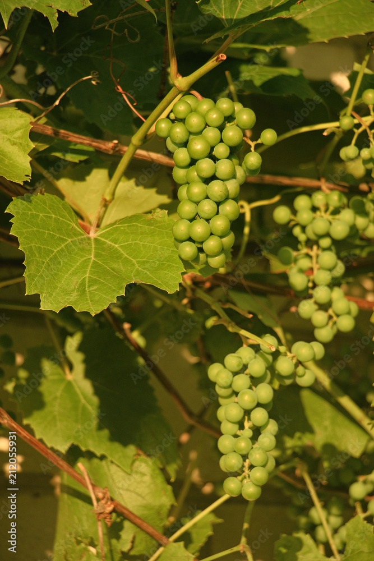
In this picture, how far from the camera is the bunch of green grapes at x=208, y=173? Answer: 19.1in
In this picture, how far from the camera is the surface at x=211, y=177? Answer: 19.8in
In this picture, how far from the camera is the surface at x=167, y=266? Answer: 20.4in
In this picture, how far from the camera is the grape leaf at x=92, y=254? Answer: 21.2in
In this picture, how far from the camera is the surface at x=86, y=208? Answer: 25.0in
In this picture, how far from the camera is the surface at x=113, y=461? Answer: 25.4in
